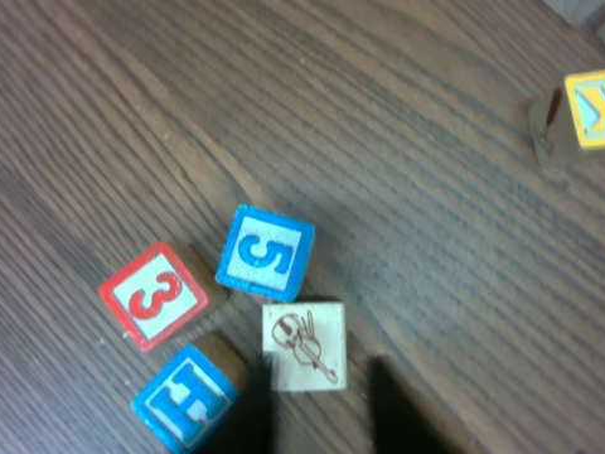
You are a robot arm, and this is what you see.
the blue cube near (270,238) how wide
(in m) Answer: Approximately 0.030 metres
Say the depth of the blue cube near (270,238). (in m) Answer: Approximately 0.149 metres
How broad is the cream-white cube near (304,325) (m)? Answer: Approximately 0.029 metres
